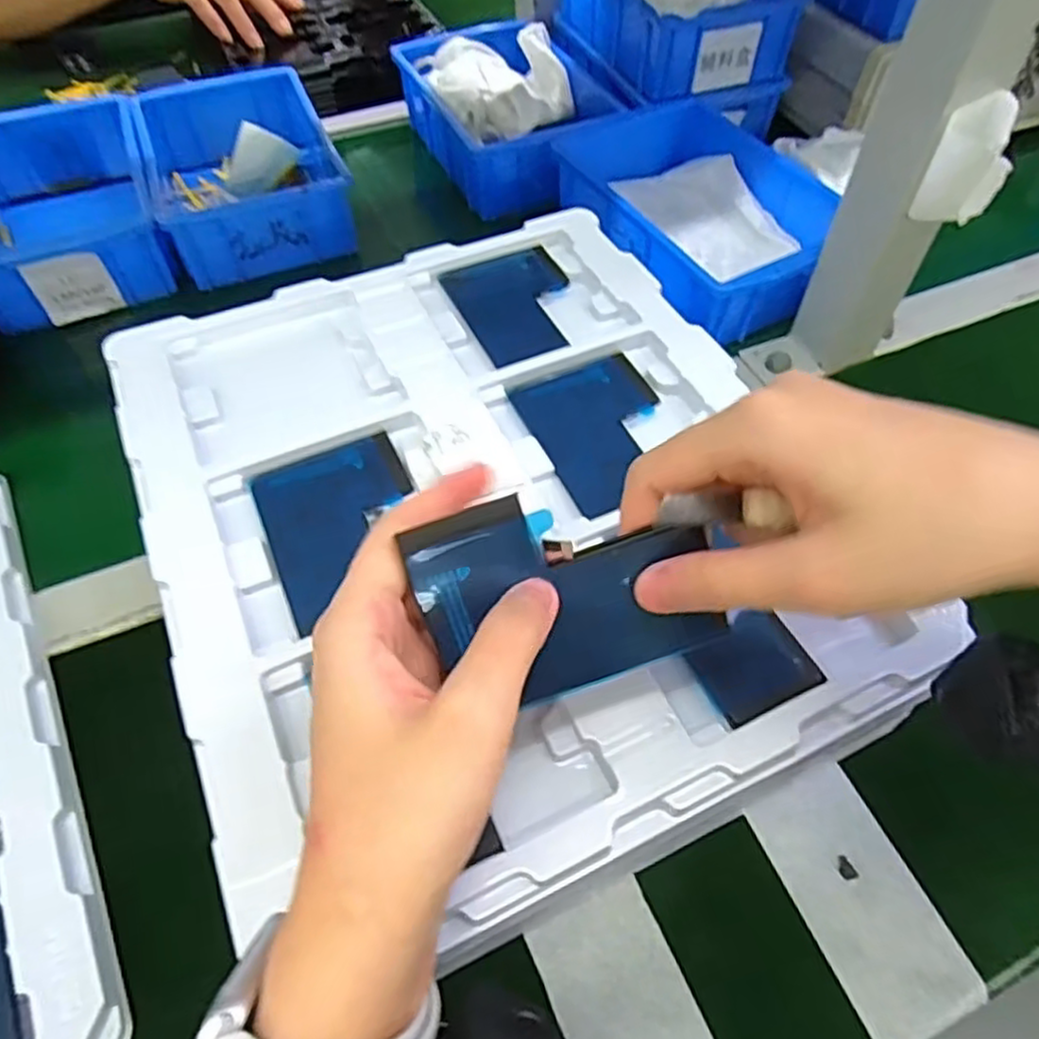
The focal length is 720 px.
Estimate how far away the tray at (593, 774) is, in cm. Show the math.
Edge pixels: (207, 818), (968, 615)
Real size ≈ 35.6 cm
Size in pixels = √((968 − 207)² + (818 − 615)²) = 788 px
Depth = focal length × real size / size in pixels = 720 × 35.6 / 788 = 32.5 cm
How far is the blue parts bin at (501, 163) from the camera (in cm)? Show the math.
Edge pixels: (396, 45), (557, 204)
Real size ≈ 19.6 cm
Size in pixels = √((557 − 396)² + (204 − 45)²) = 226 px
Depth = focal length × real size / size in pixels = 720 × 19.6 / 226 = 62.4 cm
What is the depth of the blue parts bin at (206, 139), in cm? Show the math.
Edge pixels: (225, 75), (274, 274)
Real size ≈ 16.3 cm
Size in pixels = √((274 − 225)² + (274 − 75)²) = 205 px
Depth = focal length × real size / size in pixels = 720 × 16.3 / 205 = 57.2 cm
